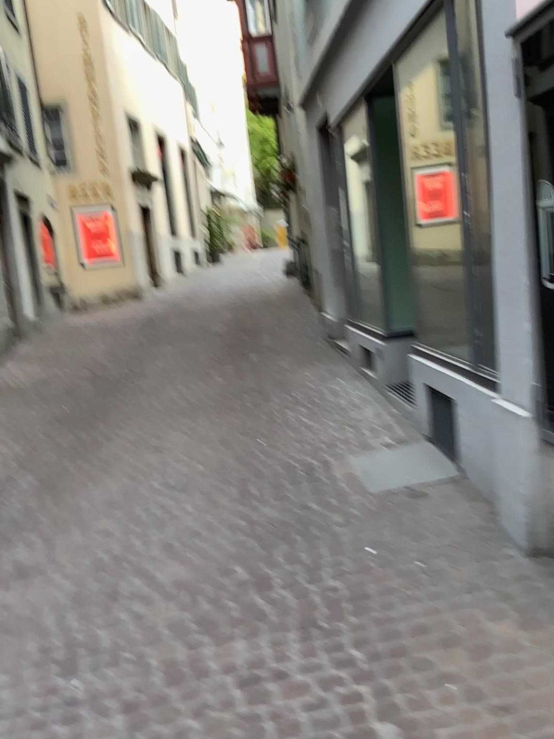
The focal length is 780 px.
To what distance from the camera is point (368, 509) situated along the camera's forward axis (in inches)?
158

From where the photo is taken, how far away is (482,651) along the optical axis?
261 centimetres

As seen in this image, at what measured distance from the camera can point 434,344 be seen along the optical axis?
16.3 ft

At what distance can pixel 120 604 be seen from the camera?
11.3 feet

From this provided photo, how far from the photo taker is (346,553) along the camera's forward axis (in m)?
3.55

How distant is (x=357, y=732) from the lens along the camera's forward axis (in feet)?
7.62

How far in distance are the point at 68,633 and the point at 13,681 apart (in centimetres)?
33

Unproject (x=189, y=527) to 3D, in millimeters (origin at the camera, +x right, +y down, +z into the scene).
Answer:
(-471, 849, 4157)

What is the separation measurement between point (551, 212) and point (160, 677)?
7.15 feet

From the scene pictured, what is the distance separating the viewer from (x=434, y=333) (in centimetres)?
497

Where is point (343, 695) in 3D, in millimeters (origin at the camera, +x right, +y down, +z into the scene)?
(214, 1058, 2511)

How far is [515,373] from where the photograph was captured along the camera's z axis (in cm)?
316

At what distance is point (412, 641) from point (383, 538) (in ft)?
2.95

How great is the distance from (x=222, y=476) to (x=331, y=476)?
2.42 ft

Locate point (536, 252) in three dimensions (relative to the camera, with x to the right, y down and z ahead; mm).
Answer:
(961, -431, 2923)

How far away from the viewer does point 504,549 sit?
331 centimetres
